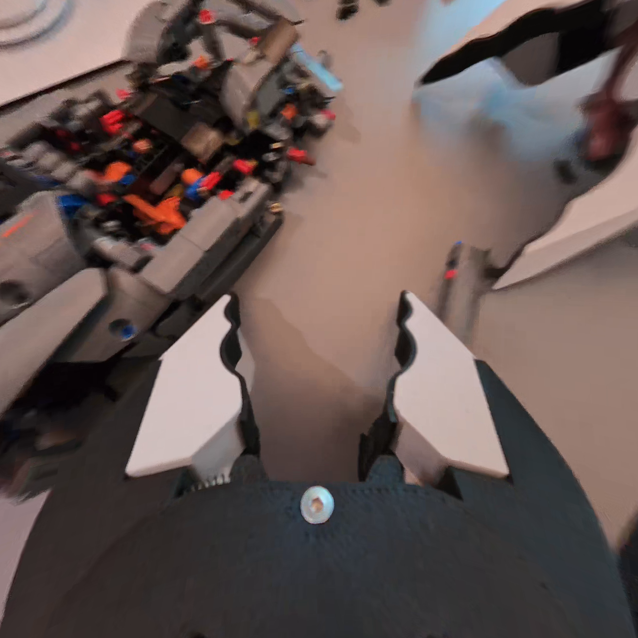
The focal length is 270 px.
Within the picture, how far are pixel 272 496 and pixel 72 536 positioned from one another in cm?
3.7

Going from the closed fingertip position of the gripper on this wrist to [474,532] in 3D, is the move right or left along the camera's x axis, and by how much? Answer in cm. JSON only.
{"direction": "right", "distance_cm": 2.6}

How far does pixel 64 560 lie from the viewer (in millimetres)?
46

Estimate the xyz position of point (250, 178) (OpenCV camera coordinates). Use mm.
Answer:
(-39, -78, 150)

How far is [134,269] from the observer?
108 millimetres

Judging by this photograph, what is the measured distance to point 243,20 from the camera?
0.155 meters

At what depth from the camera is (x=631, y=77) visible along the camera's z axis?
0.381 feet

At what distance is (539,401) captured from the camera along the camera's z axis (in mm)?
143

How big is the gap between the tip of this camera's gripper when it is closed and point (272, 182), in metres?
0.075

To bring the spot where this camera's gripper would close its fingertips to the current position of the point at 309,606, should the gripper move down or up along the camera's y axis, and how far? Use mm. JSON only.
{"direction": "down", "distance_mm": 57}

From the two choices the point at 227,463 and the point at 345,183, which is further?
the point at 345,183

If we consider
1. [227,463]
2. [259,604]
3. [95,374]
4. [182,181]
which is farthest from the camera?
[182,181]

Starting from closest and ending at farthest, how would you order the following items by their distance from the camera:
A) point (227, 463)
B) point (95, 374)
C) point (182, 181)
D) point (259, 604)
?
point (259, 604)
point (227, 463)
point (95, 374)
point (182, 181)

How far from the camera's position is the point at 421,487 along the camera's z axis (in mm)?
51

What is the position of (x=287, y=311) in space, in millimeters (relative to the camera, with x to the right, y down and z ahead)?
(-18, -4, 154)

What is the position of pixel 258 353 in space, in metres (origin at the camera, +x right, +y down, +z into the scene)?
(-0.034, 0.019, 0.148)

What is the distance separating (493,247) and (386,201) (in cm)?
7.2

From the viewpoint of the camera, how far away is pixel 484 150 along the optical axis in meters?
0.182

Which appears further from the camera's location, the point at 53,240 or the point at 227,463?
the point at 53,240

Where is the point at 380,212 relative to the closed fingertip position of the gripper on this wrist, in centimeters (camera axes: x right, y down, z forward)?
(3.9, -5.2, 1.8)

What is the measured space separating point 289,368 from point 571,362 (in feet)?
0.513

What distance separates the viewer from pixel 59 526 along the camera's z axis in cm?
5.0

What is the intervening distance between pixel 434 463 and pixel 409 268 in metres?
0.121

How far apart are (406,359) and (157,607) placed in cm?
8.6

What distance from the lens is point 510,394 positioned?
0.247 feet

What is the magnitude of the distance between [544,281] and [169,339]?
212 millimetres

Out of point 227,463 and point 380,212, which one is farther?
point 380,212
